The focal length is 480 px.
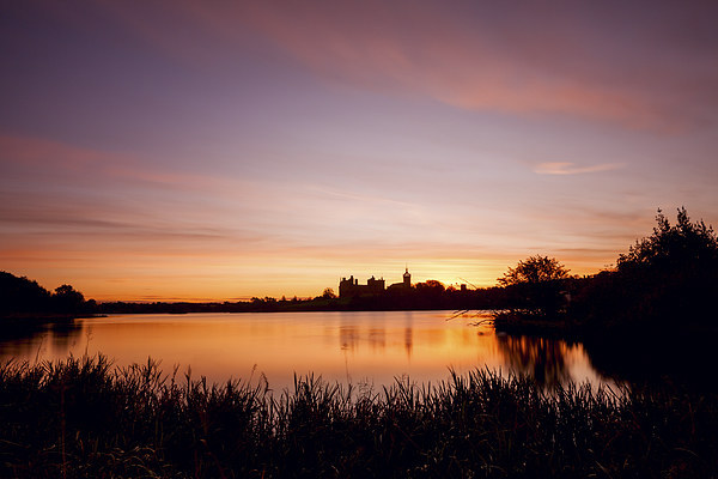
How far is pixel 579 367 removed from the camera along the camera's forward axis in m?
34.7

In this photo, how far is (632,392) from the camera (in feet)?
43.2

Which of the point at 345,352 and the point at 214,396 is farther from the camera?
the point at 345,352

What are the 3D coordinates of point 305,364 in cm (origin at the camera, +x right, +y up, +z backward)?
(-469, -1102, -4206)

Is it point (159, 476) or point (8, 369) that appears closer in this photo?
point (159, 476)

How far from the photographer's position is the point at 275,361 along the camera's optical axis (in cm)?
4544

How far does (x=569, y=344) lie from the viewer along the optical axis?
44000 millimetres

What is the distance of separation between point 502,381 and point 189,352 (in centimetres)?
4536

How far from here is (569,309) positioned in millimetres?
45625

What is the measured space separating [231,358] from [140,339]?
1346 inches

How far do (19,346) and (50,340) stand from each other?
11.2 m

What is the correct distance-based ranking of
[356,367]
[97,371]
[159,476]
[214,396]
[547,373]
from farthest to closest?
[356,367] → [547,373] → [97,371] → [214,396] → [159,476]

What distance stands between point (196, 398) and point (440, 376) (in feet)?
81.4

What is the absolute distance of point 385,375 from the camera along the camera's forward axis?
116ft

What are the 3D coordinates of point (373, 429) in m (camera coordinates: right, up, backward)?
(0.39, -4.89, -12.30)

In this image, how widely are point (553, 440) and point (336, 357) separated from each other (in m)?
37.8

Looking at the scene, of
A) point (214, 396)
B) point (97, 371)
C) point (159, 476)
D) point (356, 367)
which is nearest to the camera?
point (159, 476)

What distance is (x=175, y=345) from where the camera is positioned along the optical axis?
63562 mm

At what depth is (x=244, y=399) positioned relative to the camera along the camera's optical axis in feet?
45.3

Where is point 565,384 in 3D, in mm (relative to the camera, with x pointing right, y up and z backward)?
(12457, -8774, -28812)

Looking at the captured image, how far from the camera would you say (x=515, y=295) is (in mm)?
46531

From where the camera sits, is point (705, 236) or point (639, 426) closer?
point (639, 426)

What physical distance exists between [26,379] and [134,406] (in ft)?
14.1
